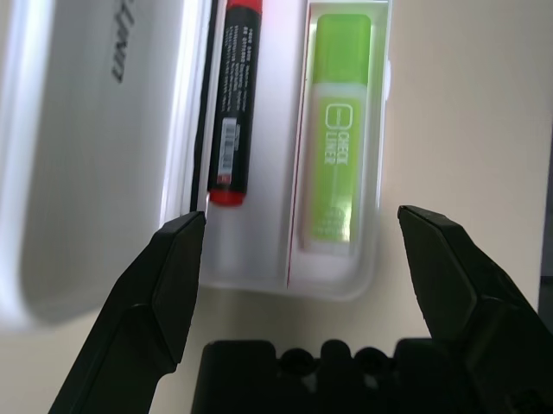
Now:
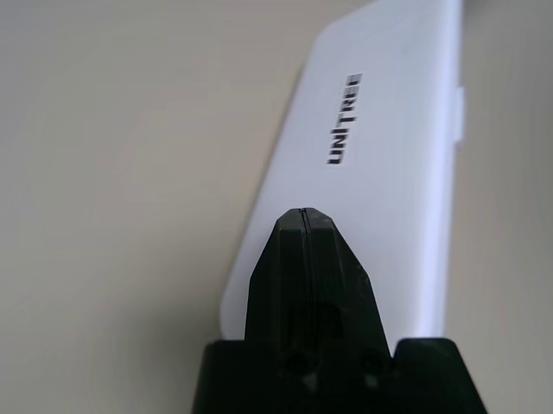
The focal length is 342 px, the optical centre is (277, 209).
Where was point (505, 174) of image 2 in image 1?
[471, 27]
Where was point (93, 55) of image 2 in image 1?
out of view
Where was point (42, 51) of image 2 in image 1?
out of view
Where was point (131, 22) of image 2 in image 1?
out of view
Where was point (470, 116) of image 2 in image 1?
out of view
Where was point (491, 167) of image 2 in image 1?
[453, 22]
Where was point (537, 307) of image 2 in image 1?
[493, 184]
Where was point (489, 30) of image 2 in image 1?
out of view
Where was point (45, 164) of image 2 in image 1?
out of view
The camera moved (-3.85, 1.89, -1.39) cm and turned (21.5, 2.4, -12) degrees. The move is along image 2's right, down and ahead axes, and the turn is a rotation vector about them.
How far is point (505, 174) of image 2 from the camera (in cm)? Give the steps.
Match in image 1: (471, 27)
Lens distortion: small
Corrected for the turn = (471, 27) rotated by (-21.5, -2.4, 12) degrees = (453, 208)
Disparity in x = 453 - 505 = -52 px
Pixels from centre = 453 - 277 = 176 px
Depth = (focal length * move right - pixels from centre * move ahead) / disparity = (342 * (-3.85) - 176 * (-1.39)) / (-52) = (-1316.7 - (-244.64)) / (-52) = -1072.06 / (-52) = 20.6 cm
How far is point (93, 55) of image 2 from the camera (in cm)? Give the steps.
Match in image 1: out of view, so can't triangulate
Depth by eye: about 23.7 cm
